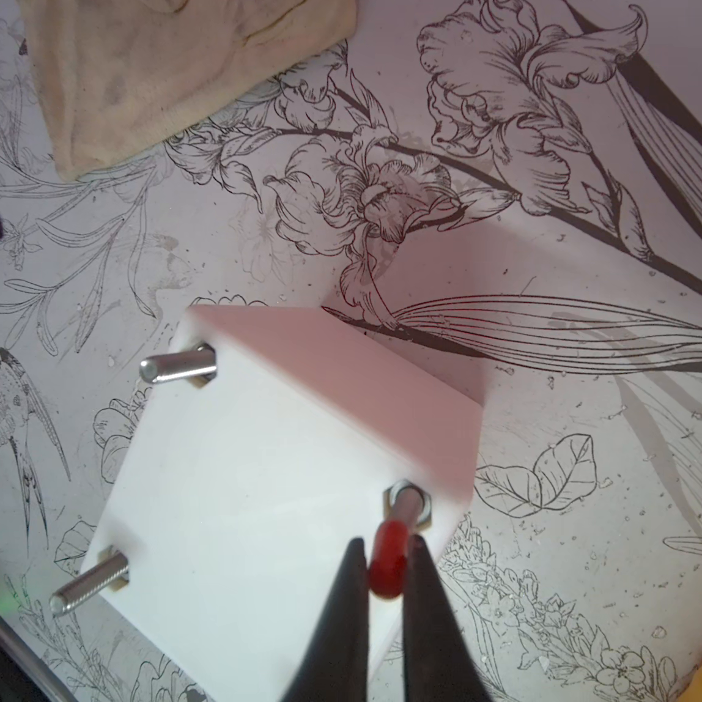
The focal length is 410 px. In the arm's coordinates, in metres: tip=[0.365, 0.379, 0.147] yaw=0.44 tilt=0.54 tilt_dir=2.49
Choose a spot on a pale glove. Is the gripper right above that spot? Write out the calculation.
Pale glove: pixel (135, 71)
Spot straight below the gripper: (400, 534)
Offset right in the picture ≈ -0.201 m
Offset up in the picture ≈ 0.205 m
Picture right, in the arm's axes = (cos(yaw), sin(yaw)) = (cos(0.44), sin(0.44)) = (0.905, 0.426)
Picture up, in the arm's axes = (-sin(yaw), cos(yaw)) = (-0.426, 0.905)
Move = offset right · picture right + offset up · picture up = -0.201 · (0.905, 0.426) + 0.205 · (-0.426, 0.905) = (-0.269, 0.100) m
Goal = tip + move = (0.365, 0.379) + (-0.269, 0.100) = (0.096, 0.479) m
Distance to move = √((-0.269)² + 0.100²) = 0.287 m
Lined up (within 0.02 m)? 0.287 ≥ 0.02, so no
